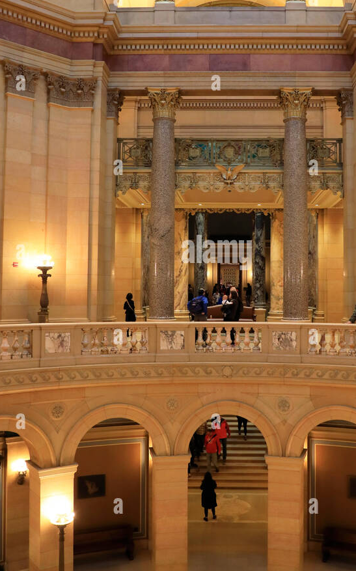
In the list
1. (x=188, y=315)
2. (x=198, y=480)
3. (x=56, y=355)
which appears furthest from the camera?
(x=188, y=315)

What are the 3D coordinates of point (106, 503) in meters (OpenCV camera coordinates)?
(-2.08, 6.38, 16.53)

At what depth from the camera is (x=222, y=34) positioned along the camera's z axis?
1673cm

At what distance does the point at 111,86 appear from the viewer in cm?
1728

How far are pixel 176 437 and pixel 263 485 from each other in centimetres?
729

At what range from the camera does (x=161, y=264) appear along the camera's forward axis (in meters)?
16.4

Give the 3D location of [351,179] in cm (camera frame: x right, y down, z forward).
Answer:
(525, -322, 1653)

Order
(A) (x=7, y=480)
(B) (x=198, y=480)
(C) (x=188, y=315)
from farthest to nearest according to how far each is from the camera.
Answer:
(C) (x=188, y=315), (B) (x=198, y=480), (A) (x=7, y=480)

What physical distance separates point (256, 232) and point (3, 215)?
13.8 metres

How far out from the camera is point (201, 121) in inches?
850

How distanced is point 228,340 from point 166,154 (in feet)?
21.5

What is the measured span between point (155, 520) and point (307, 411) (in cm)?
445

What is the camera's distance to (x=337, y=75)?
1675 cm

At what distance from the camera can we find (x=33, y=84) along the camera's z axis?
51.3 ft

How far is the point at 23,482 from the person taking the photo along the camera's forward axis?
15.3 meters

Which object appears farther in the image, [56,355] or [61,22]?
[61,22]

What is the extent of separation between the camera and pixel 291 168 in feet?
54.3

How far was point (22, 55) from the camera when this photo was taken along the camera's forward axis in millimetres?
15480

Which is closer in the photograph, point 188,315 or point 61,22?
point 61,22

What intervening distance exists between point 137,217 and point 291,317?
10.2 meters

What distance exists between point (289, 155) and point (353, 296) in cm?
463

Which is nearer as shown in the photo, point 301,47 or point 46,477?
point 46,477

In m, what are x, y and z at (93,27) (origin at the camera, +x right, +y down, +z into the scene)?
(-2.39, -7.38, 16.07)
